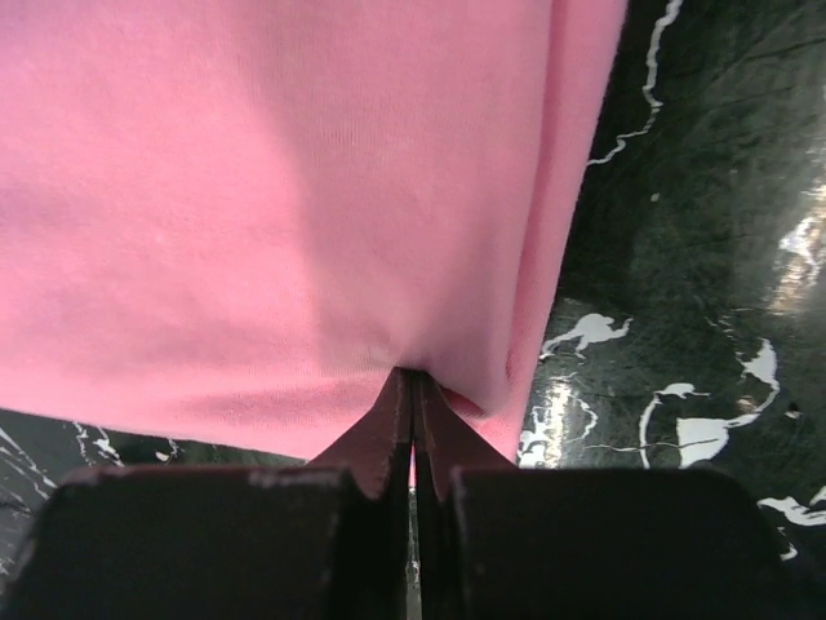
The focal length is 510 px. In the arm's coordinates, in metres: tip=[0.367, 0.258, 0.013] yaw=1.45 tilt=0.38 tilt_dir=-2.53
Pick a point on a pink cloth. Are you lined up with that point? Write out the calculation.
Pink cloth: pixel (271, 203)
Spot straight below the gripper: (412, 381)
Error right in the image ~ -0.033 m
Error up in the image ~ 0.054 m
Image right, in the arm's axes = (cos(yaw), sin(yaw)) = (cos(1.45), sin(1.45)) = (0.121, 0.993)
Image up, in the arm's axes = (-sin(yaw), cos(yaw)) = (-0.993, 0.121)
Move = error right * image right + error up * image up = -0.033 * (0.121, 0.993) + 0.054 * (-0.993, 0.121) = (-0.058, -0.026) m
Goal = tip + move = (0.367, 0.258) + (-0.058, -0.026) = (0.309, 0.232) m
Length of the move = sqrt((-0.058)**2 + (-0.026)**2) = 0.064 m
Lined up (within 0.02 m)? 0.064 >= 0.02, so no
